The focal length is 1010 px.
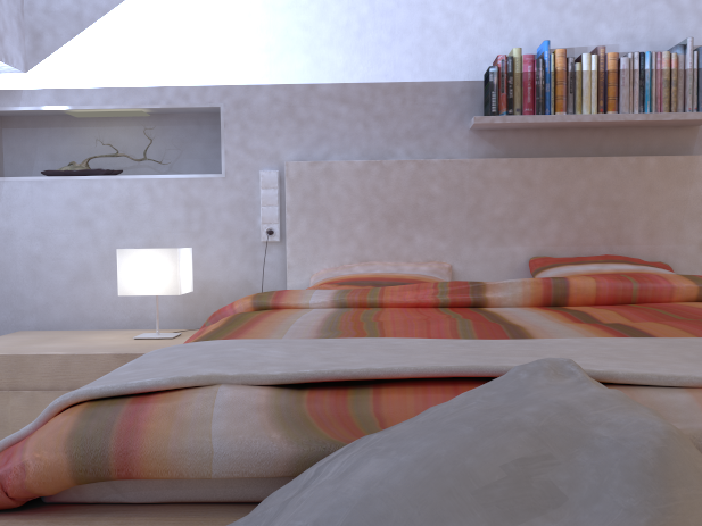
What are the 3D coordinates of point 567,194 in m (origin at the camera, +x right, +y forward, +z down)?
(0.85, 4.00, -0.27)

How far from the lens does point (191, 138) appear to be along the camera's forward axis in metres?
4.44

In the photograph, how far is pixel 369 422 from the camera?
1214 mm

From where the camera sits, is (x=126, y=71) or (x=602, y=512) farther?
(x=126, y=71)

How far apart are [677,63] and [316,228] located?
1517 mm

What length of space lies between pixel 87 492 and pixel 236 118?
301 cm

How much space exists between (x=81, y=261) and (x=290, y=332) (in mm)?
2222

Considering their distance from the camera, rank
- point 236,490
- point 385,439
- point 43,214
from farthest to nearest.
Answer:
point 43,214, point 236,490, point 385,439

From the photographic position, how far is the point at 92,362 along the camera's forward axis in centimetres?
323

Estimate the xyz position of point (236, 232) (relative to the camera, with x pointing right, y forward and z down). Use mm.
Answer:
(-471, 4143, -124)

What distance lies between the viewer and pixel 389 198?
13.2ft

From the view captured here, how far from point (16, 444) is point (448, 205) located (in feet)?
9.53

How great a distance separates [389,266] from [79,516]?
2.82 meters

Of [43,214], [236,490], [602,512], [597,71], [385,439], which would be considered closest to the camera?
[602,512]

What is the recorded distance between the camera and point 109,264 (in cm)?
416

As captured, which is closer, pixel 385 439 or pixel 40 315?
pixel 385 439

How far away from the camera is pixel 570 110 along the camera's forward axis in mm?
3900

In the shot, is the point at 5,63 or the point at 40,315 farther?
the point at 40,315

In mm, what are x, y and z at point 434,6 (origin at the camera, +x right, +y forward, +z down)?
(330, 4092, -1021)

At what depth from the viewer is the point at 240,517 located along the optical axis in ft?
3.92

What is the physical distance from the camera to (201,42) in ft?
13.5

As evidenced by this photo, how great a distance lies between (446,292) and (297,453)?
1868 mm

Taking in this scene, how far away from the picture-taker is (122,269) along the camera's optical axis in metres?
3.62
